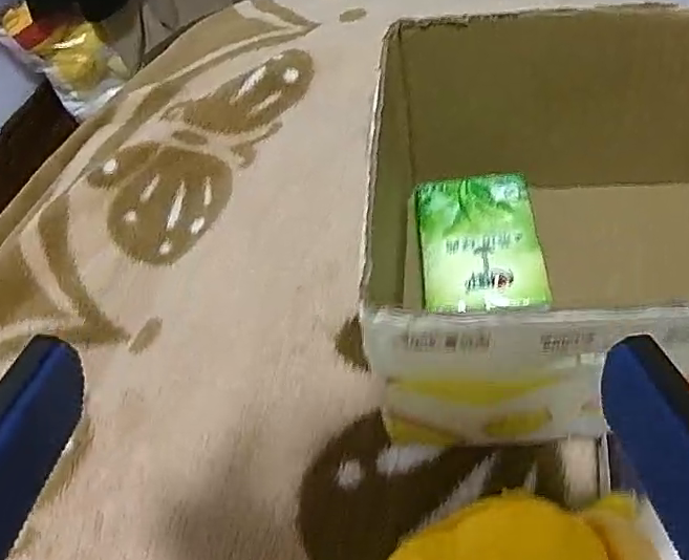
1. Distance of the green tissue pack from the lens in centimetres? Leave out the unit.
27.4
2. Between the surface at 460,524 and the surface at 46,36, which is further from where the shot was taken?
surface at 46,36
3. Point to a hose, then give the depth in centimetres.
Not in frame.
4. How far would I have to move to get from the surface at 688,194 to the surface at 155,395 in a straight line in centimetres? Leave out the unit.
29.3
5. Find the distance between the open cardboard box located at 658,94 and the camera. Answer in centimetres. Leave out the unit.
26.8
